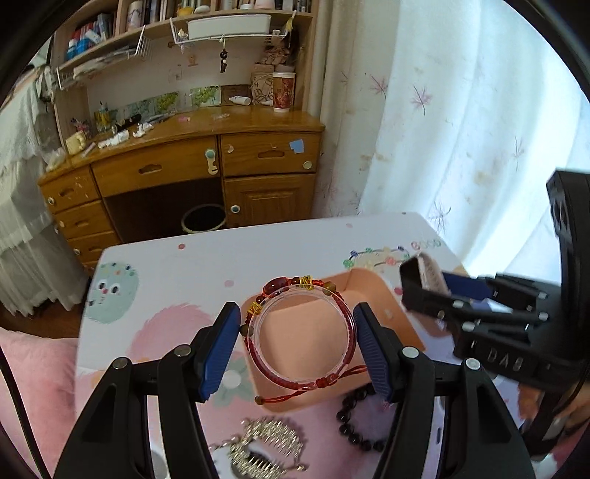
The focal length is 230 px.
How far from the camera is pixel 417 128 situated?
0.368 metres

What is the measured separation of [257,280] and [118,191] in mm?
707

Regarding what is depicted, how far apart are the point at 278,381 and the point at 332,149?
0.721 metres

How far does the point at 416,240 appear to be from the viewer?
1.296ft

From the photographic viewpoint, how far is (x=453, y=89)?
0.271 meters

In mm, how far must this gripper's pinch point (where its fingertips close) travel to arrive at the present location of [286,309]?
144

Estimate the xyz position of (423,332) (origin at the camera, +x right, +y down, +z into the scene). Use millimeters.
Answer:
(177, 113, 259)

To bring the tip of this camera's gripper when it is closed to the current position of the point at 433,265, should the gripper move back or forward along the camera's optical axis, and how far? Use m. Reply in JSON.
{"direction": "forward", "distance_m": 0.023}

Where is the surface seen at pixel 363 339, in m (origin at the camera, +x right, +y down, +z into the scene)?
(0.033, 0.042, 0.098)

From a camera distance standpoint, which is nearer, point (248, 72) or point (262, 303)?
point (262, 303)

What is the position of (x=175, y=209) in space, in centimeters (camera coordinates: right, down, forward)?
(-67.0, -22.9, 114.7)

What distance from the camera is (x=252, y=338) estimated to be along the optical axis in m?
0.113

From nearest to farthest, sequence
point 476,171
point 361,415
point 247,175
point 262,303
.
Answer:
point 262,303
point 361,415
point 476,171
point 247,175

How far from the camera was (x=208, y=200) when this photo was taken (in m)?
1.159

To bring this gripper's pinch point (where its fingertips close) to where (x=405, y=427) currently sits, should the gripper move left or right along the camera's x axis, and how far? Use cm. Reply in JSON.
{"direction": "right", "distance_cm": 2.9}

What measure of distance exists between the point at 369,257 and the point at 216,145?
0.568 meters

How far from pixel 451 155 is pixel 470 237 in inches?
6.35

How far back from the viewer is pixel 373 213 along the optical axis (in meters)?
0.515

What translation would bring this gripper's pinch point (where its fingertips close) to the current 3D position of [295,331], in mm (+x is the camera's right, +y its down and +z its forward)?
(3, 59, 119)

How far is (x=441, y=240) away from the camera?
1.319 feet

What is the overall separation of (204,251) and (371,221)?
1.010 feet

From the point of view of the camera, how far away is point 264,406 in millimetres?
186

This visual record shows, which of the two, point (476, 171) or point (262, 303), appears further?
point (476, 171)

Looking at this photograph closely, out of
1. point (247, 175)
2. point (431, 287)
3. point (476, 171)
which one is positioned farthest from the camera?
point (247, 175)

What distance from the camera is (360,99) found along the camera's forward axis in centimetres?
47.9

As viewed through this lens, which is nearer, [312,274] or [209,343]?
[209,343]

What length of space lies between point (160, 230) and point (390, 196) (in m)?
1.232
